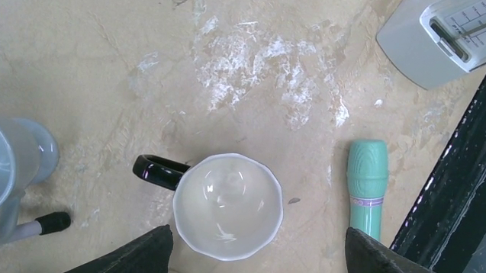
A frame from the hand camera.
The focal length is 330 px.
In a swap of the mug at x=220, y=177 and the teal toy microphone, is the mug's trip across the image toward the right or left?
Right.
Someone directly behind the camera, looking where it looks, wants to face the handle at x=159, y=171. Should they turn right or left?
Left.
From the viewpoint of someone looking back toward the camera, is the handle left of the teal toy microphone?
No.
